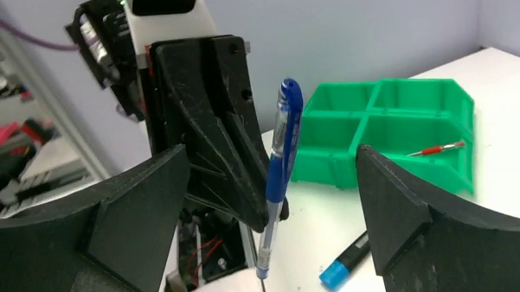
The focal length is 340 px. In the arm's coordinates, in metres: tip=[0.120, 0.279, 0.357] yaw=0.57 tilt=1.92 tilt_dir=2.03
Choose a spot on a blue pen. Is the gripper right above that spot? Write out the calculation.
Blue pen: pixel (289, 102)
Going straight down, the gripper lands at: (270, 152)
Offset right in the picture ≈ 0.015 m
Offset up in the picture ≈ -0.004 m
Picture right, in the arm's axes = (cos(yaw), sin(yaw)) = (cos(0.57), sin(0.57)) = (0.842, 0.540)
Picture up, in the arm's axes = (-sin(yaw), cos(yaw)) = (-0.540, 0.842)
Move = offset right × picture right + offset up × picture up = 0.015 × (0.842, 0.540) + (-0.004) × (-0.540, 0.842) = (0.015, 0.005) m
New position = tip + move = (0.120, 0.279) + (0.015, 0.005) = (0.135, 0.284) m
Length of the move = √(0.015² + 0.005²) = 0.016 m
Lined up (within 0.02 m)? 0.016 < 0.02, so yes
